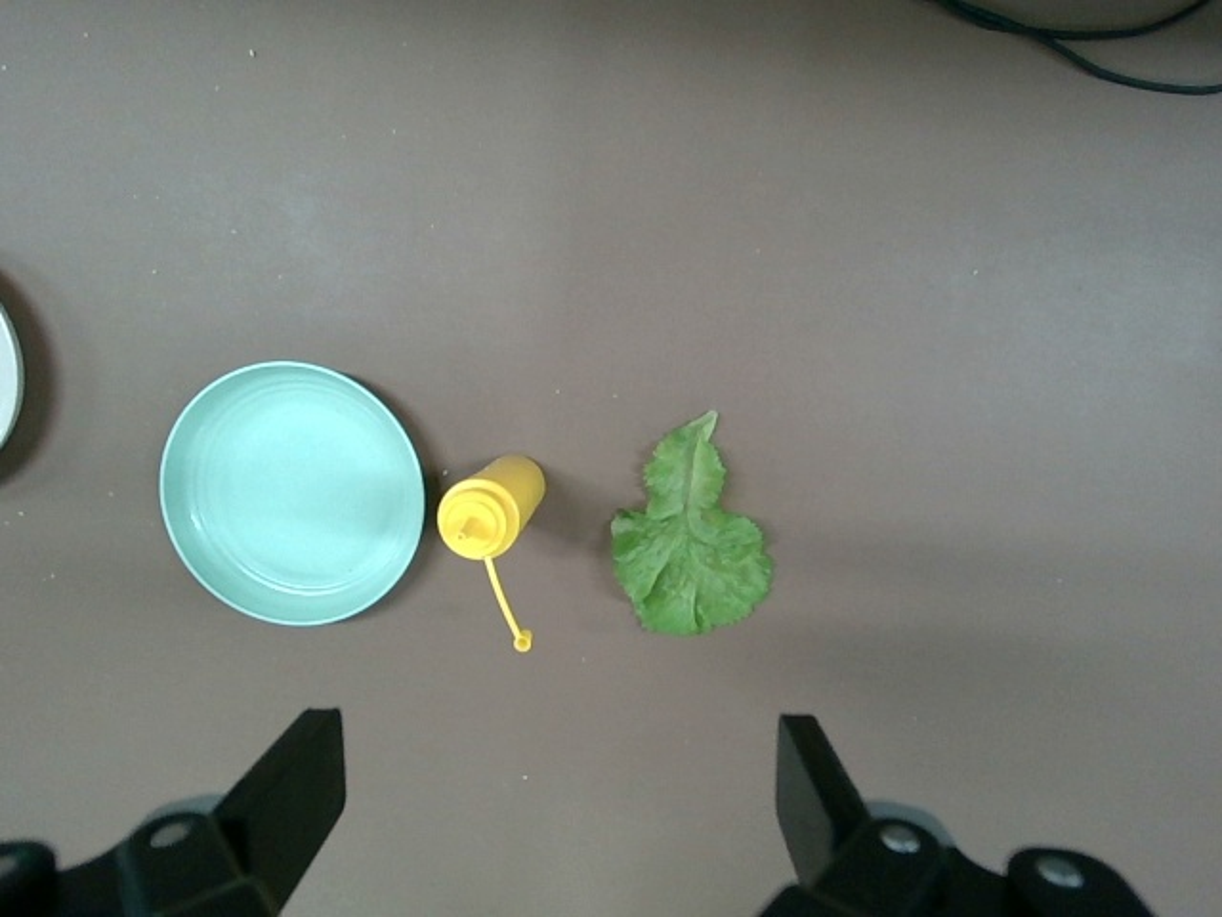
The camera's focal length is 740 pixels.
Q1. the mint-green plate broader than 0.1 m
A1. Yes.

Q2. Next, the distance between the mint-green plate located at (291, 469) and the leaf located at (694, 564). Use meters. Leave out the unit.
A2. 0.314

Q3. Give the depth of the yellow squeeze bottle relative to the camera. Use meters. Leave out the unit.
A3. 0.412

